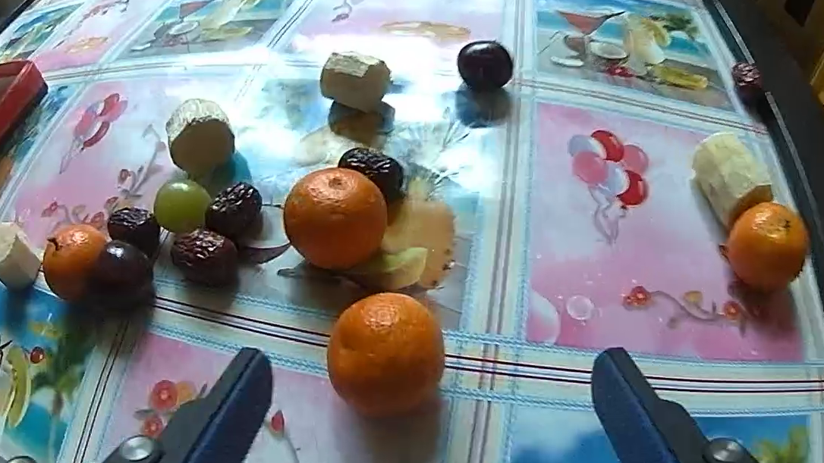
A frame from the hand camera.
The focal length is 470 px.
Tell me which is smaller in real life, the green grape @ (179, 206) or the big orange @ (769, 240).
Answer:
the green grape
For the larger orange @ (386, 342), the stationary target, which direction must the big orange @ (769, 240) be moved horizontally in the image?
Answer:
left
To place the green grape @ (179, 206) at the big orange @ (769, 240), which direction across the image would it travel, left or right?
Answer:
right
Which way does the larger orange @ (386, 342) have to go in the picture to reach the big orange @ (769, 240)? Up or down?
Answer:
up
Hey, can you tell me if the larger orange @ (386, 342) is wider than 2 cm?
Answer:
yes
To be placed on the larger orange @ (386, 342), does the green grape @ (179, 206) have to go down or up in the frame?
Answer:
down
